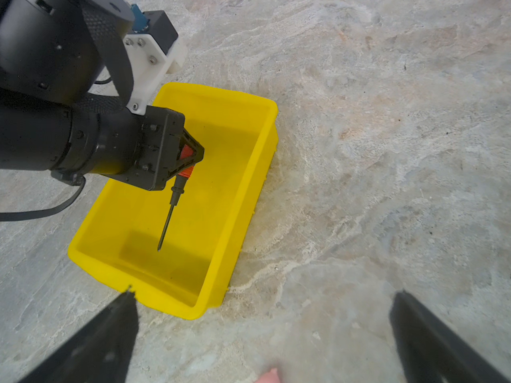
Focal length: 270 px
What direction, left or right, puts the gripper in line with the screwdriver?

left

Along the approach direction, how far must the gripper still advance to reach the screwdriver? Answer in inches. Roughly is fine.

8

